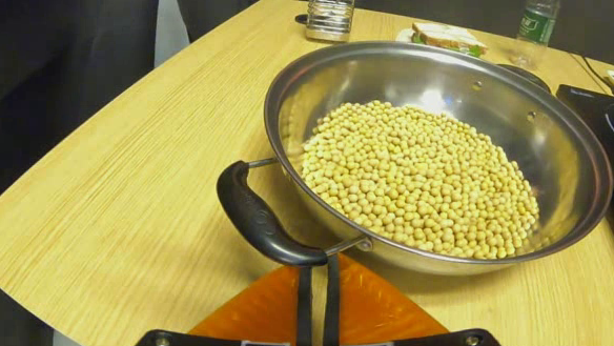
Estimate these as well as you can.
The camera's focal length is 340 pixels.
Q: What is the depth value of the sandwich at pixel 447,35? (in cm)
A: 47.6 centimeters
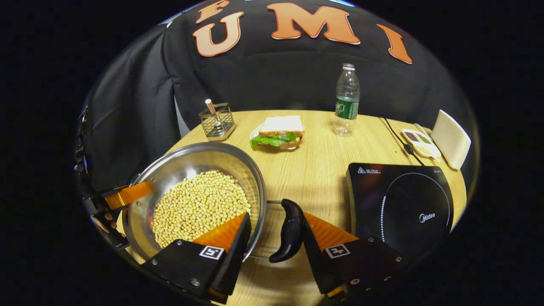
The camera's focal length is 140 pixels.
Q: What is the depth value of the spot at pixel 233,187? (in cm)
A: 22.7 centimeters
